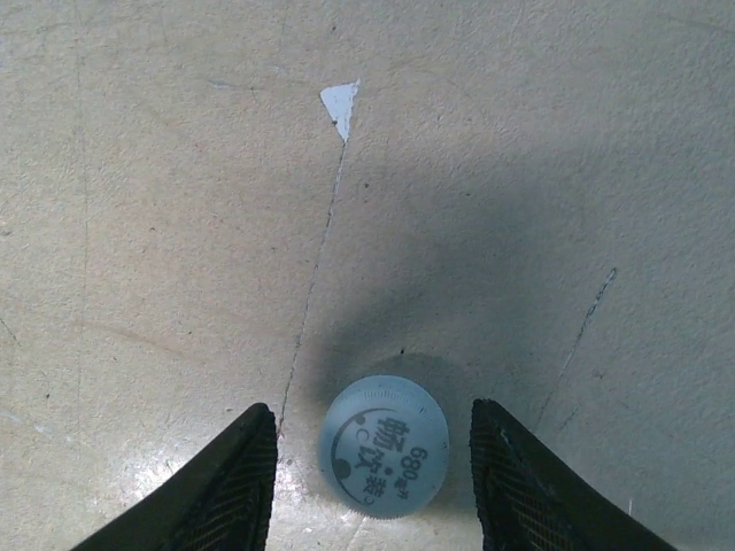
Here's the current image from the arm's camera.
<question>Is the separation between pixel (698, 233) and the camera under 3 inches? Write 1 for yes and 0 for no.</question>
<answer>0</answer>
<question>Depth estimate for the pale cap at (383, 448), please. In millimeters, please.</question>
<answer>Estimated at 96 millimeters.</answer>
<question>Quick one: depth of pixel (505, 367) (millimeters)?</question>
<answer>Close to 106 millimeters.</answer>
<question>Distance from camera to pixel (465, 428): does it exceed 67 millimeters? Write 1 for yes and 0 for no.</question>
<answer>1</answer>
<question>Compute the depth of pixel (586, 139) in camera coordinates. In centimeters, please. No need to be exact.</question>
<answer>It's 10 centimeters away.</answer>
